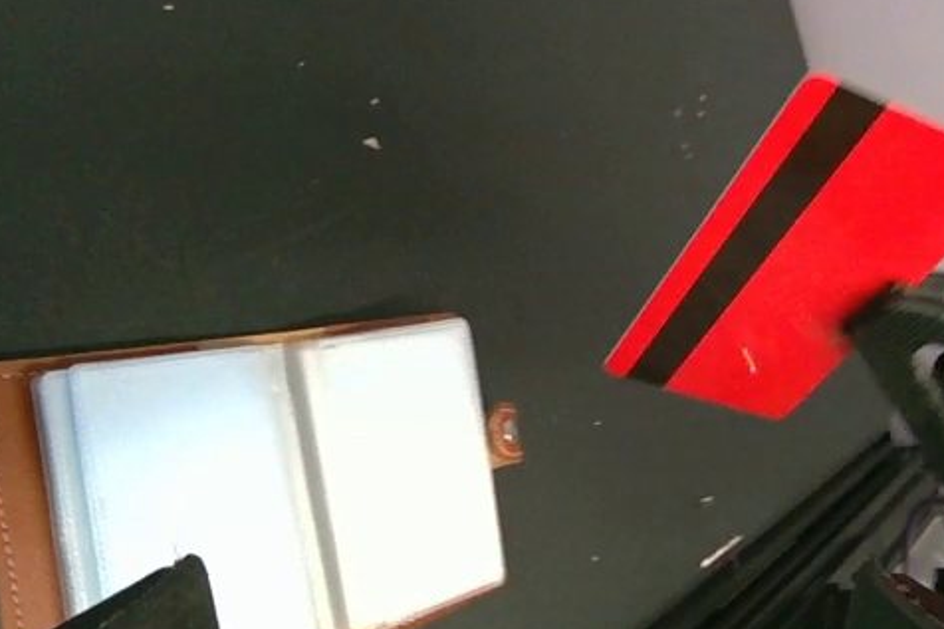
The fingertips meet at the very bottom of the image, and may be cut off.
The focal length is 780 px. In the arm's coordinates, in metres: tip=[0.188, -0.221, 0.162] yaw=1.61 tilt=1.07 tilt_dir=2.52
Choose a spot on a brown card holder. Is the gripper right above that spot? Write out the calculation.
Brown card holder: pixel (12, 493)
Spot straight below the gripper: (89, 597)
Error right in the picture ≈ -0.019 m
Error up in the picture ≈ 0.023 m
Picture right, in the arm's axes = (cos(yaw), sin(yaw)) = (cos(1.61), sin(1.61)) = (-0.039, 0.999)
Picture up, in the arm's axes = (-sin(yaw), cos(yaw)) = (-0.999, -0.039)
Move = error right × picture right + error up × picture up = -0.019 × (-0.039, 0.999) + 0.023 × (-0.999, -0.039) = (-0.022, -0.020) m
Target = tip + move = (0.188, -0.221) + (-0.022, -0.020) = (0.166, -0.241) m
Distance to move = √((-0.022)² + (-0.020)²) = 0.030 m
Lined up (within 0.02 m)? 0.030 ≥ 0.02, so no
